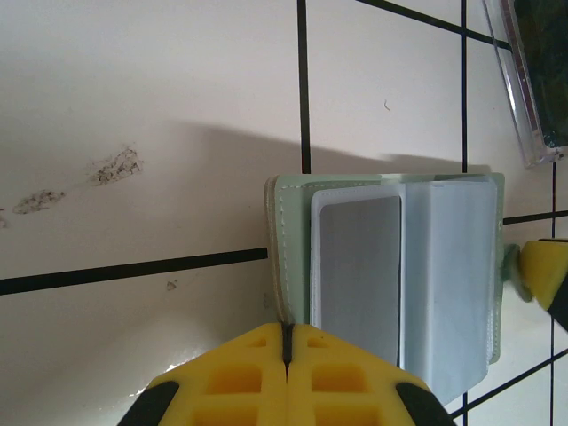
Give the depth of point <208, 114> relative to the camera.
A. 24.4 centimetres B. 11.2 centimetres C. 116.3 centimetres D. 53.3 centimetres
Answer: B
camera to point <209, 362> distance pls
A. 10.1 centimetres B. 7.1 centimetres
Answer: B
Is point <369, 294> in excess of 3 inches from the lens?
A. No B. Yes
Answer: B
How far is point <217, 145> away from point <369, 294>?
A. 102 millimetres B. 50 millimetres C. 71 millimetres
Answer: C
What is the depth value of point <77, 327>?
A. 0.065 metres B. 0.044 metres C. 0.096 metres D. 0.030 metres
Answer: C
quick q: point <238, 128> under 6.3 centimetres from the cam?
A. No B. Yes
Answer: A
